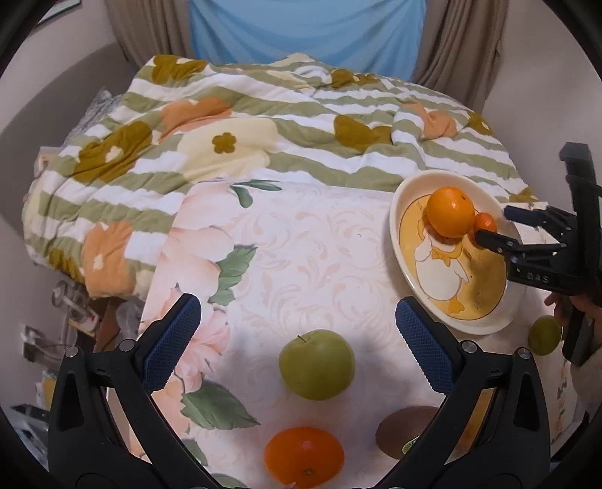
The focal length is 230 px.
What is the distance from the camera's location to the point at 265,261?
0.222m

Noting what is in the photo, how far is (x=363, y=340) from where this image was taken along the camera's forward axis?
0.181 meters

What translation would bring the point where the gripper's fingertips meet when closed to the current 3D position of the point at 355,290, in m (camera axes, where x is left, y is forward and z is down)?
(-0.052, 0.076, 0.022)

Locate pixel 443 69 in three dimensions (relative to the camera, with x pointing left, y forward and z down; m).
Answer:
(-0.800, 0.869, -0.890)

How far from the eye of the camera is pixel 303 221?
0.248 metres

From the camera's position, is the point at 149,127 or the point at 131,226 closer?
the point at 131,226

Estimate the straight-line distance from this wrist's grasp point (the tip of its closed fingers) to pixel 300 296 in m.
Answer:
0.077

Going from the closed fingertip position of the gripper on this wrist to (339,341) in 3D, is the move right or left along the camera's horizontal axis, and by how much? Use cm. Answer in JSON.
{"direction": "right", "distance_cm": 2.8}

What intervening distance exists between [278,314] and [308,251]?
0.224 feet

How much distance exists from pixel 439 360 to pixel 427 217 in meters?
0.198

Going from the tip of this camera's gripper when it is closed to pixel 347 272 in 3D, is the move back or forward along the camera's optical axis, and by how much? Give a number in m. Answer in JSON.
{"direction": "forward", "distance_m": 0.086}

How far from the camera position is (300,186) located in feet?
0.932

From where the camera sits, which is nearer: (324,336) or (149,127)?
(324,336)

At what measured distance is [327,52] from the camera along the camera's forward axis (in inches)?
41.05

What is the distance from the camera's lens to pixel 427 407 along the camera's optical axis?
123 mm

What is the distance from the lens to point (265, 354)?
0.175 m

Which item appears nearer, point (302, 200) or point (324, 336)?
point (324, 336)

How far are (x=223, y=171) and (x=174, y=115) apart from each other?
320 mm

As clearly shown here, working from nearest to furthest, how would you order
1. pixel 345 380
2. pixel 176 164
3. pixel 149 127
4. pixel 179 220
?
pixel 345 380, pixel 179 220, pixel 176 164, pixel 149 127

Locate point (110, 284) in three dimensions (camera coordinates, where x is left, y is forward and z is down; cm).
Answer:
(45.6, 40.9, 13.1)

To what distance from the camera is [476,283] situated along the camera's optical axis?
198 mm

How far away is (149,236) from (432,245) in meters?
0.530

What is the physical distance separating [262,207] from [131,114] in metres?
0.826

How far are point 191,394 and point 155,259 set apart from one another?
0.352 metres

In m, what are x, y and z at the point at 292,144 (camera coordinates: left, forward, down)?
(0.020, 0.597, -0.230)

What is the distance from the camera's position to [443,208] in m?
0.205

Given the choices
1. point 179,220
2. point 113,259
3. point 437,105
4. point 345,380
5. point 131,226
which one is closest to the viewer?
point 345,380
